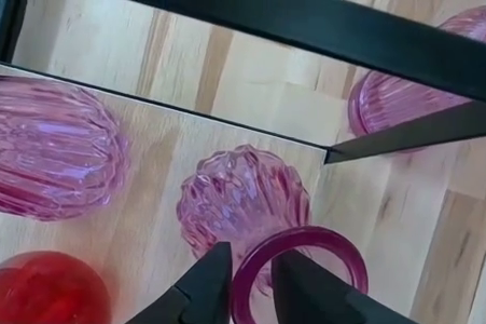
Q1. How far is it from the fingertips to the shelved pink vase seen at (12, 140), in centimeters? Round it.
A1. Estimated at 9cm.

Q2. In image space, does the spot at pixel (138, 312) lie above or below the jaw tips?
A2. The spot at pixel (138, 312) appears below the jaw tips in the photo.

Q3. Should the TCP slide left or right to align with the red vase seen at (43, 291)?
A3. The red vase seen at (43, 291)? left.

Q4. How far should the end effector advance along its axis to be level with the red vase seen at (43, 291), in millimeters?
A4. About 35mm.

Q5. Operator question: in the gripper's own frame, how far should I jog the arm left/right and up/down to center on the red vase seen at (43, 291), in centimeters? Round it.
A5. Go 9cm left and 4cm down.

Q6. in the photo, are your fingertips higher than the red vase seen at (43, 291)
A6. Yes.

